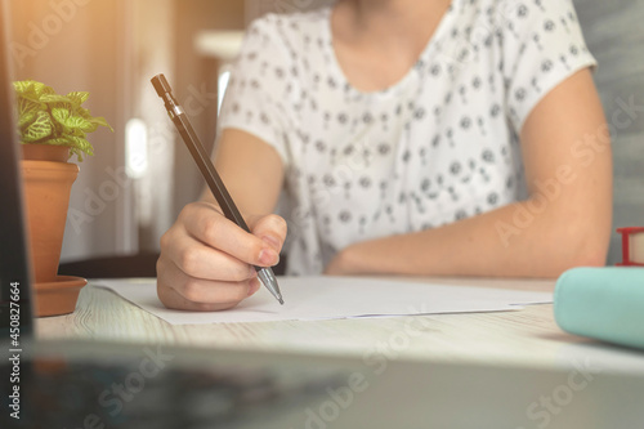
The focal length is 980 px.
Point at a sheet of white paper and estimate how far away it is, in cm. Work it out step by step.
Position in the image: (335, 299)
Edge pixels: (95, 284), (551, 299)
Size in the image = √((551 - 95)² + (299 - 284)²) = 456 px
True size ≈ 29.5 cm
Distance = focal length × true size / size in the image = 980 × 29.5 / 456 = 63.4 cm
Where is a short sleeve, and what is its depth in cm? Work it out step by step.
Position in the image: (258, 86)
Edge pixels: (256, 135), (263, 17)
Size in the image = √((263 - 256)² + (135 - 17)²) = 118 px
True size ≈ 14.8 cm
Distance = focal length × true size / size in the image = 980 × 14.8 / 118 = 122.9 cm
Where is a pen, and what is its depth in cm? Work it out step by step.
Position in the image: (209, 170)
Edge pixels: (157, 75), (281, 302)
Size in the image = √((281 - 157)² + (302 - 75)²) = 259 px
True size ≈ 15.5 cm
Distance = focal length × true size / size in the image = 980 × 15.5 / 259 = 58.6 cm
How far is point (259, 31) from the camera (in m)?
1.272
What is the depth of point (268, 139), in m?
1.153
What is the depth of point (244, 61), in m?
1.241
